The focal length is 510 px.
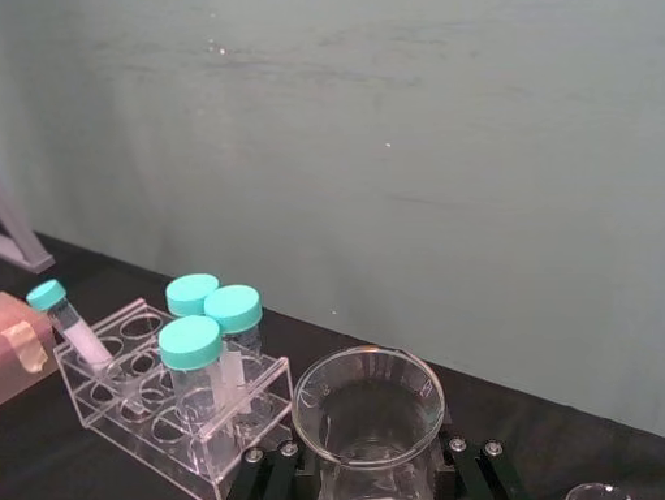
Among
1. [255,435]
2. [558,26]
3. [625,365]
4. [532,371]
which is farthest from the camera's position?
[532,371]

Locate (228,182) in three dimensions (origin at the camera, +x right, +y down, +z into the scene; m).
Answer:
(-0.204, -0.132, 1.009)

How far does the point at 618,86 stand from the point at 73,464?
64.0 centimetres

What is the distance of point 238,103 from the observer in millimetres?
897

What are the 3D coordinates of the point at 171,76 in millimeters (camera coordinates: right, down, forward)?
(-303, -327, 958)

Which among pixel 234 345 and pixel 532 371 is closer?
pixel 234 345

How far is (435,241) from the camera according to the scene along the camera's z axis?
0.807 metres

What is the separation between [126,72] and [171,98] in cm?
12.3

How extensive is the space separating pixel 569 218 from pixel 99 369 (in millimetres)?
579

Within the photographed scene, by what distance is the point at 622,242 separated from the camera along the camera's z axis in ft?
2.112

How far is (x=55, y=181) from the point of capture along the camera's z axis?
1.392m

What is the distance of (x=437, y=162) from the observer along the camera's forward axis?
73.9 centimetres

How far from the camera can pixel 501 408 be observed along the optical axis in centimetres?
38.3

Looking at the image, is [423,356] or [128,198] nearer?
[423,356]

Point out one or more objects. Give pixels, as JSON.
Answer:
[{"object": "flask", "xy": [366, 409]}]

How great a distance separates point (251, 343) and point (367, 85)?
1.736ft

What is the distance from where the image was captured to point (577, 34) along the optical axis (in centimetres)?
56.4

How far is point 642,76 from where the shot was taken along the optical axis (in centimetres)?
54.6
